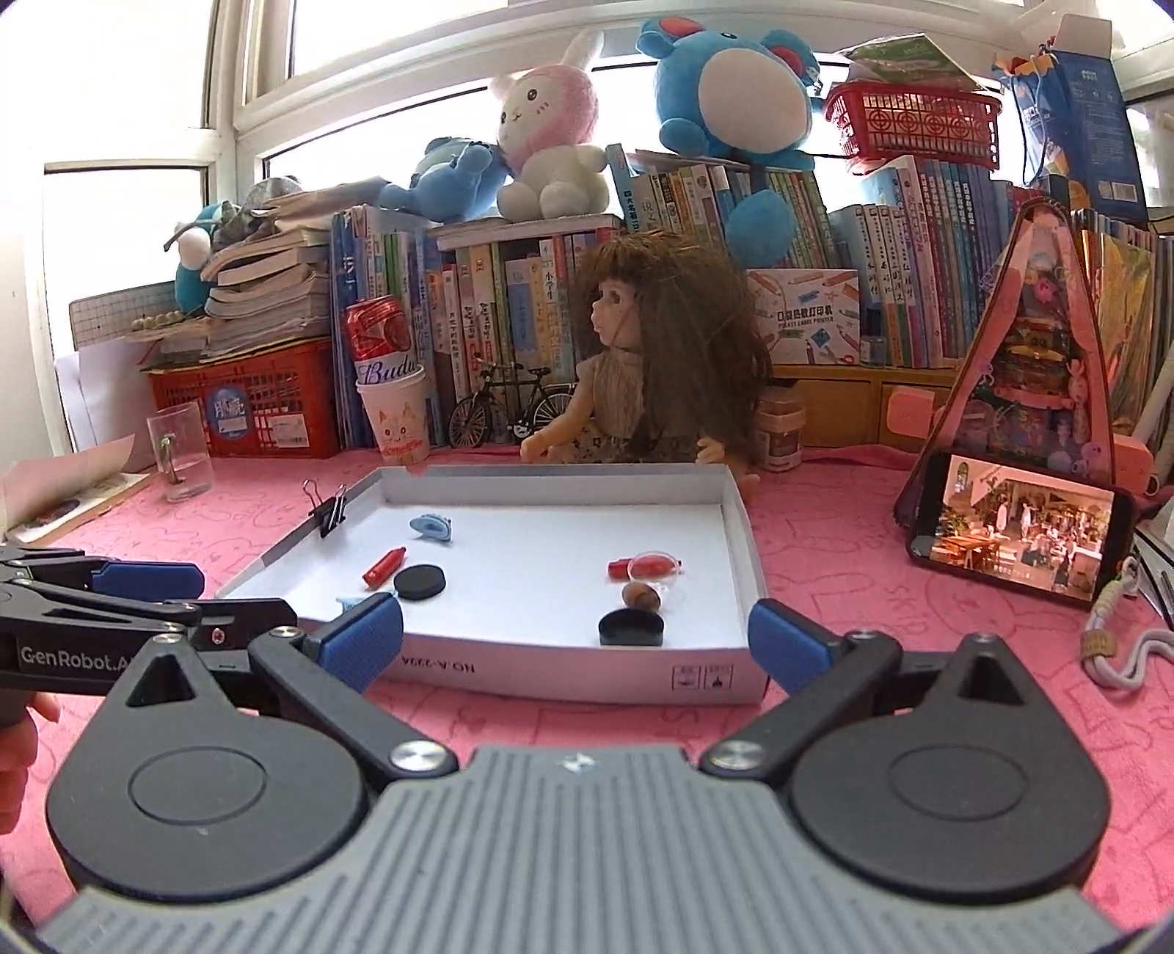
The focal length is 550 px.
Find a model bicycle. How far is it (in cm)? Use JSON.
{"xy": [470, 425], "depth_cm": 61.5}
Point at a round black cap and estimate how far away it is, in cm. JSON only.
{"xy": [422, 581], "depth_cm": 33.0}
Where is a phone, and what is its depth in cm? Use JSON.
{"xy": [1025, 528], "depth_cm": 26.6}
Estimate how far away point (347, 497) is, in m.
0.413
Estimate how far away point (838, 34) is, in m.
0.495
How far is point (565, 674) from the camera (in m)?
0.231
